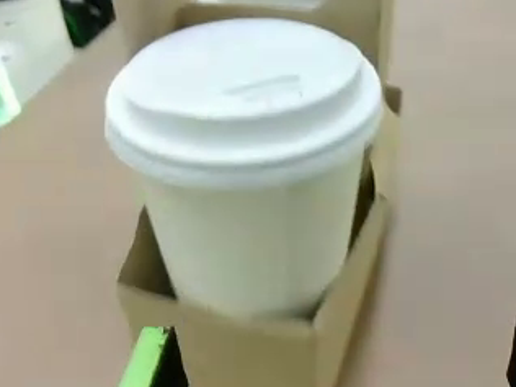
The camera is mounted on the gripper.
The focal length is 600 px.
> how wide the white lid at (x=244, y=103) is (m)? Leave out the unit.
0.085
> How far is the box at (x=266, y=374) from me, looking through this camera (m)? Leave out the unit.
0.233
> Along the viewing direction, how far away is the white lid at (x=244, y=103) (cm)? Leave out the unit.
16.4
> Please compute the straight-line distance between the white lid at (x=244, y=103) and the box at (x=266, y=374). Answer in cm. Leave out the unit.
12.1
